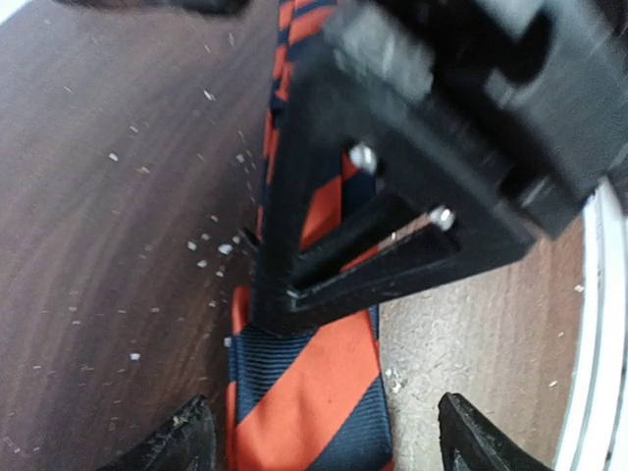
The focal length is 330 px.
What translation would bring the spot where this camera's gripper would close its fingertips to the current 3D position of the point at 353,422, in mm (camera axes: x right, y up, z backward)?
(8, 2, 10)

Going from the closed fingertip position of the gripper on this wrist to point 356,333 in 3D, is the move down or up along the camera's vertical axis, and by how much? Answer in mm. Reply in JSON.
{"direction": "up", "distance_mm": 26}

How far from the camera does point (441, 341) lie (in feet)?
0.431

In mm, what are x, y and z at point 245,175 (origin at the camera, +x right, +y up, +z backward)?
(-38, 34, -155)

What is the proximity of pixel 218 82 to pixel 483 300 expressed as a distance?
0.193m

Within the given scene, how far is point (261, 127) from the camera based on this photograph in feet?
0.553

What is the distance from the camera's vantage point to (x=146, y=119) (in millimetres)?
166

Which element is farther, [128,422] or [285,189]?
[128,422]

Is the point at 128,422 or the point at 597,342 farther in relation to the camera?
the point at 597,342

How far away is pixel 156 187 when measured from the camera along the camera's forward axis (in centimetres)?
14.8

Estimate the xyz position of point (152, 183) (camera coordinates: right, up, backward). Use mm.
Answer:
(-86, 31, -150)

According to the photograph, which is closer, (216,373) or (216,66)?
(216,373)

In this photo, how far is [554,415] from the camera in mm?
119

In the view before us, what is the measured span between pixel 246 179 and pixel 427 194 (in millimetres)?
112

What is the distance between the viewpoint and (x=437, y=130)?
0.052 meters

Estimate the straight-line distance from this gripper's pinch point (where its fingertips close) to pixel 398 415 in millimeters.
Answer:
42

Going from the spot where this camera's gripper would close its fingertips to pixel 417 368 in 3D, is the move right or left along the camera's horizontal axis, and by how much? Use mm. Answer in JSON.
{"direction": "right", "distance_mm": 38}

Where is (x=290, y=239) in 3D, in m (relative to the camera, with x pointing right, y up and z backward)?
(-0.008, 0.001, -0.076)

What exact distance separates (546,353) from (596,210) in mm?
117

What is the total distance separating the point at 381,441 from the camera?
0.082 meters

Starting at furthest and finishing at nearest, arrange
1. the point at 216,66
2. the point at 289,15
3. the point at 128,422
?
the point at 289,15 → the point at 216,66 → the point at 128,422

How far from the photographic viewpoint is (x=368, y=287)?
84mm

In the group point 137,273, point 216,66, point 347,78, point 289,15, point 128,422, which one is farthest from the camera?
point 289,15

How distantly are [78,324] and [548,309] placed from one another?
0.228 m

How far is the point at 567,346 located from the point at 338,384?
131 millimetres

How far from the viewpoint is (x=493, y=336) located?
0.134 m

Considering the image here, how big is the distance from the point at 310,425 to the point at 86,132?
0.201 m
